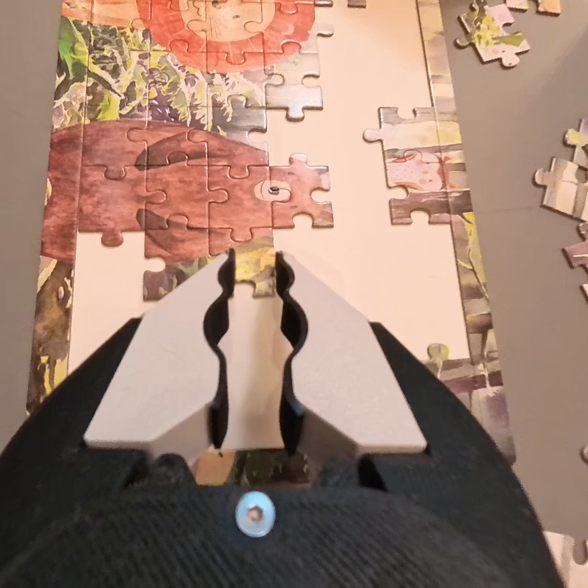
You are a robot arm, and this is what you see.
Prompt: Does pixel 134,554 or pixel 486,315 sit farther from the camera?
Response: pixel 486,315

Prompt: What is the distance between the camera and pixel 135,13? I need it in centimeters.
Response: approx. 17.2 cm

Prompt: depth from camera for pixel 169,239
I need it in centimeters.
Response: approx. 15.6 cm

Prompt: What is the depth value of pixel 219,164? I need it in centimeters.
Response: approx. 16.7 cm

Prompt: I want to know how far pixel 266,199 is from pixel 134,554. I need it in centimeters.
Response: approx. 14.9 cm

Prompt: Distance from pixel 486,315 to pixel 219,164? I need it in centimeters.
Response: approx. 15.4 cm

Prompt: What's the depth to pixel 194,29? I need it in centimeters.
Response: approx. 17.7 cm

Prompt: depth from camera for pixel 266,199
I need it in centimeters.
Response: approx. 16.8 cm

